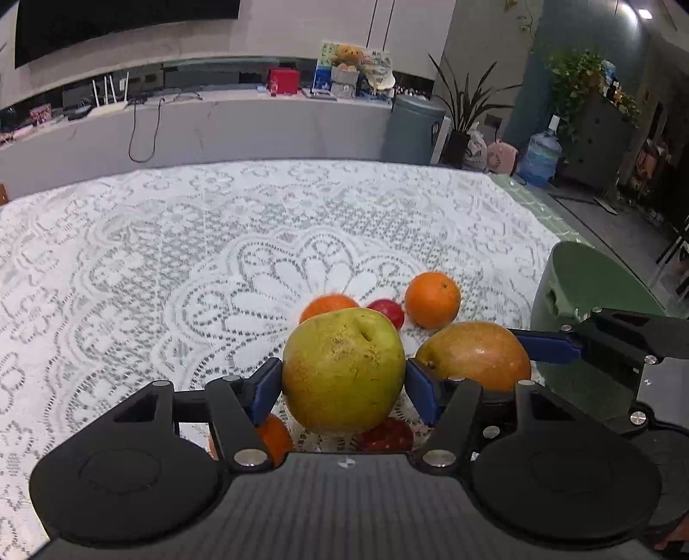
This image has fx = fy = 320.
the spot at 580,264/the spot at 108,93 farther from lens ... The spot at 108,93.
the green pear at 343,370 depth ... 0.12 m.
closer: the spot at 484,91 or the spot at 467,363 ... The spot at 467,363.
measured depth of the spot at 575,385 ... 0.18 m.
nearer item, the spot at 400,508 vs the spot at 538,416 ... The spot at 400,508.
est. distance the green pear at 343,370 to the spot at 108,93 ... 1.74 m.
